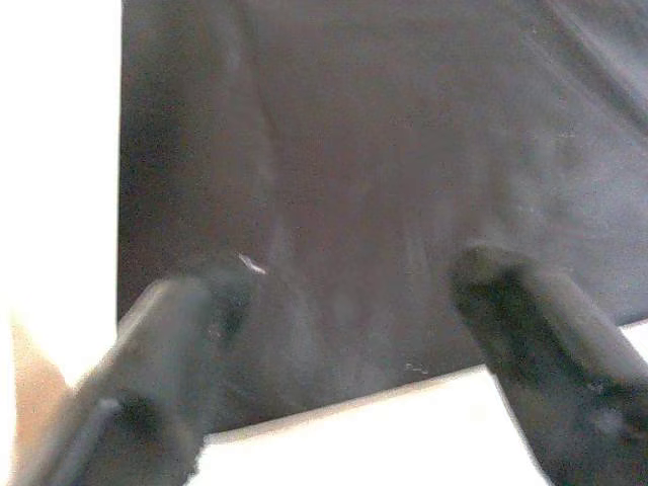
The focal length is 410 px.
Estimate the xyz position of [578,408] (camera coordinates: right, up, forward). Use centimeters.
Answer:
(3.7, -2.5, 6.1)

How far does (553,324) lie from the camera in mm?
66

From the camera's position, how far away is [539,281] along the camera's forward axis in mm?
72

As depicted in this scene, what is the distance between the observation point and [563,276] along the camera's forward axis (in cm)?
7.4

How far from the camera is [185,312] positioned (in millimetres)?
69

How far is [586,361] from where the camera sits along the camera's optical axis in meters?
0.060

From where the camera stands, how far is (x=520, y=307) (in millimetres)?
73

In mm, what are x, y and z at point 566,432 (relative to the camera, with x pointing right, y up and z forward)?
(37, -29, 63)

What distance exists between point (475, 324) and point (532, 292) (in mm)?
22

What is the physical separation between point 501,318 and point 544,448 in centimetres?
2.2

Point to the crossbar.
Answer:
(405, 425)

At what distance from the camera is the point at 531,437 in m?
0.071

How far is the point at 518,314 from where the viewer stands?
7.3 centimetres
